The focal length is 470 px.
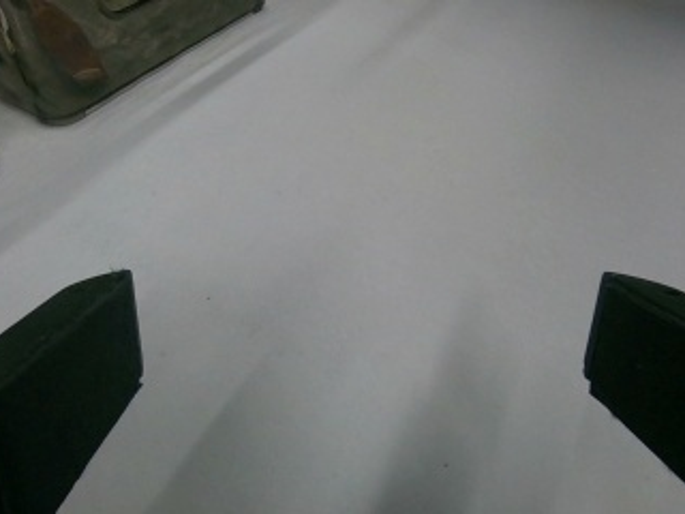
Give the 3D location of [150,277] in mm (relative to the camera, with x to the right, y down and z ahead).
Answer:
(-60, 6, 143)

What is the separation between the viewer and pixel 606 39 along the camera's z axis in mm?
295

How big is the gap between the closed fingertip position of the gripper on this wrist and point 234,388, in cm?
4.6

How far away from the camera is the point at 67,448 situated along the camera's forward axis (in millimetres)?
65

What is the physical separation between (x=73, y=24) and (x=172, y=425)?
14.7 centimetres

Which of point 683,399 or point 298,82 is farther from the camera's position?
point 298,82

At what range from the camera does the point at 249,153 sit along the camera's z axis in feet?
0.609

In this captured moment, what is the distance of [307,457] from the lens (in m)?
0.117

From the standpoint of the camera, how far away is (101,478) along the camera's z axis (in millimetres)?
107

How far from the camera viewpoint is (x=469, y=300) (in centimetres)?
15.4

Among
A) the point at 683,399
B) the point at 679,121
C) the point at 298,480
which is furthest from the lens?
the point at 679,121

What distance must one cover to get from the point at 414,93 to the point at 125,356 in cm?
19.3

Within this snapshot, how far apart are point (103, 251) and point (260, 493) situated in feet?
0.296

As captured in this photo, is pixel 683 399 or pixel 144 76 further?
pixel 144 76

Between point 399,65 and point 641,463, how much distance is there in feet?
0.660

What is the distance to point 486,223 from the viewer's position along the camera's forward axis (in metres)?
0.178

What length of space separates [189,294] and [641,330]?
116 mm

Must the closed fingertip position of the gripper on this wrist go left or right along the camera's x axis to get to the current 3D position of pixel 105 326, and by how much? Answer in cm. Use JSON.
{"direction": "left", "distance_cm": 4.2}

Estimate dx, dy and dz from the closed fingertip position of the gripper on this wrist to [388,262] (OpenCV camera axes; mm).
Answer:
(11, -6, 46)

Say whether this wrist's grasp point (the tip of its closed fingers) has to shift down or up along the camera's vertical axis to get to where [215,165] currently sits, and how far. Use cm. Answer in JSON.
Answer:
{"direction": "up", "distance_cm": 4.3}

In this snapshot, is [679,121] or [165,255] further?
[679,121]

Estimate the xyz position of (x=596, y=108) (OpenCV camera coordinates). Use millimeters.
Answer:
(129, -76, 242)

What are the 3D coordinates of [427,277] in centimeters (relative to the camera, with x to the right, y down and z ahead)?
(2.8, 0.7, 15.8)

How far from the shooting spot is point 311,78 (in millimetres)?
226

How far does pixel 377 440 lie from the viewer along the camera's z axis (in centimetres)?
12.2

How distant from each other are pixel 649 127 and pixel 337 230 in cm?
17.8

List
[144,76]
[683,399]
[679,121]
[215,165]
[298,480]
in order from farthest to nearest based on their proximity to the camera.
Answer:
1. [679,121]
2. [144,76]
3. [215,165]
4. [298,480]
5. [683,399]
